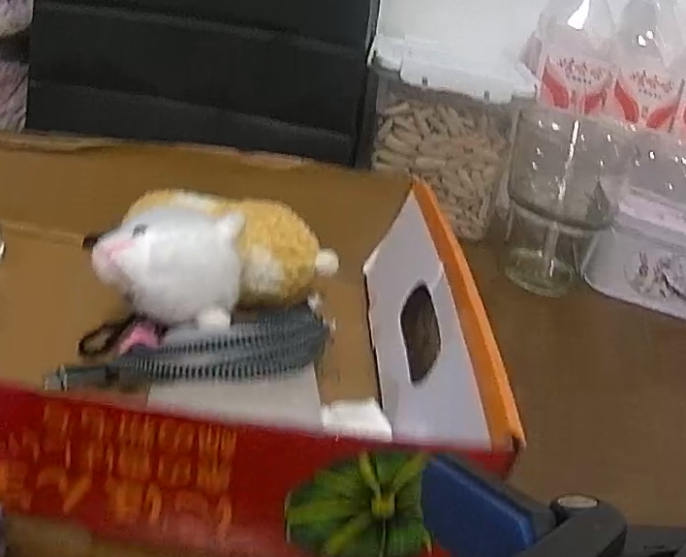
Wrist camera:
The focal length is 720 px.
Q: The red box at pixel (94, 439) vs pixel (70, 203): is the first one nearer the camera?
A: Yes
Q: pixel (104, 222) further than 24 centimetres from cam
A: Yes
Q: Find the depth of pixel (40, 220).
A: The camera is 40.7 centimetres from pixel (40, 220).
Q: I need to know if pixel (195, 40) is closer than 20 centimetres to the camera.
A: No
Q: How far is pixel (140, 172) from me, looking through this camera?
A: Maybe 39.6 centimetres.
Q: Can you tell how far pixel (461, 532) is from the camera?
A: Its depth is about 11.9 centimetres.
